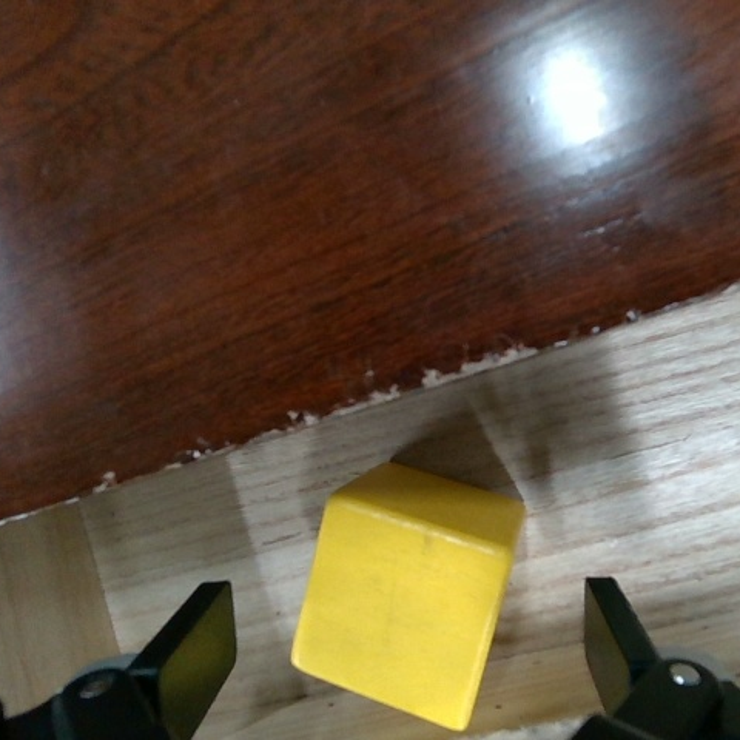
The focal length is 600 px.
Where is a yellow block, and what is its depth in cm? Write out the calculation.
Pixel: (412, 563)
Opposite edges: (313, 566), (497, 616)
Size in pixels = √((497 - 313)² + (616 - 566)²) = 191 px
True size ≈ 4.9 cm
Distance = focal length · true size / size in pixels = 600 · 4.9 / 191 = 15.4 cm
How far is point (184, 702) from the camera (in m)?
0.121
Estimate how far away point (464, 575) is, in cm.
14.7
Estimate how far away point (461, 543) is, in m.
0.147
